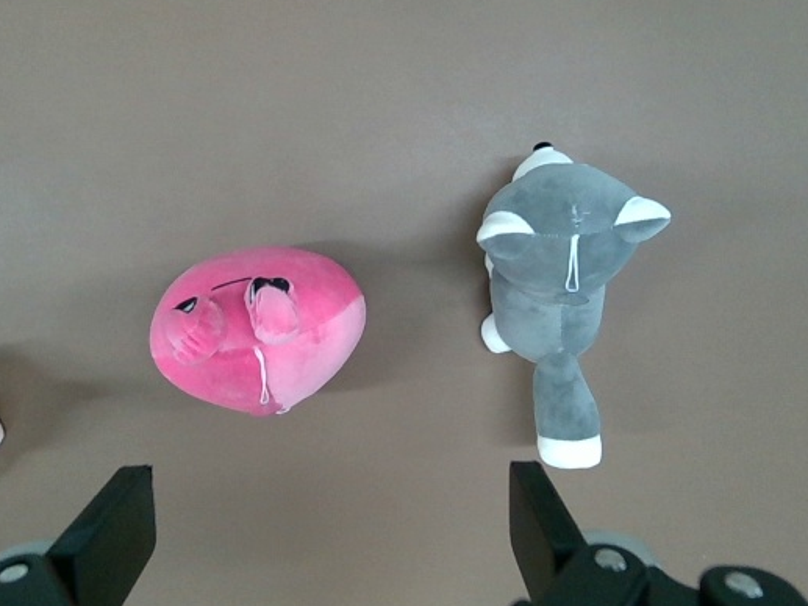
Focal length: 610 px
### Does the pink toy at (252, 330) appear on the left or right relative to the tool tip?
left

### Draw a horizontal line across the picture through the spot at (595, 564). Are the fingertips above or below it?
above

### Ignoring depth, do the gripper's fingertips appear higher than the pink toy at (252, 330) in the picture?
no

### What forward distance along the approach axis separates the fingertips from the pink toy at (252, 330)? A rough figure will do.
30 cm

